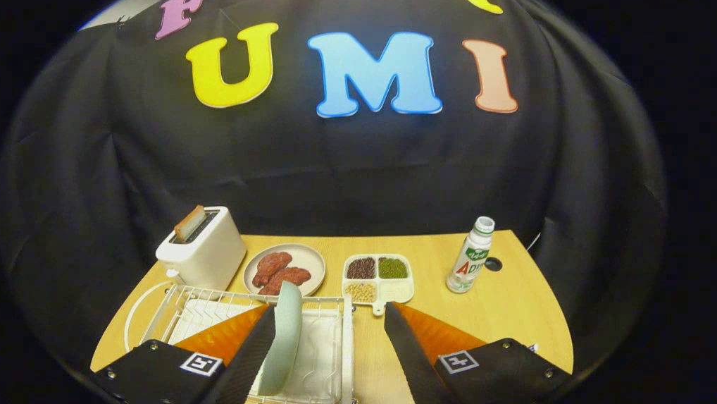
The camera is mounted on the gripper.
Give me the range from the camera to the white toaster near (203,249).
around 38.3 centimeters

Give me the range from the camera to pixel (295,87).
around 54.4 centimeters

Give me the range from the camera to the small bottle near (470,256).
around 39.0 centimeters

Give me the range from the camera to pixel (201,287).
around 36.5 centimeters

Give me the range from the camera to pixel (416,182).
around 69.6 centimeters

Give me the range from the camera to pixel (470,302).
around 41.7 centimeters

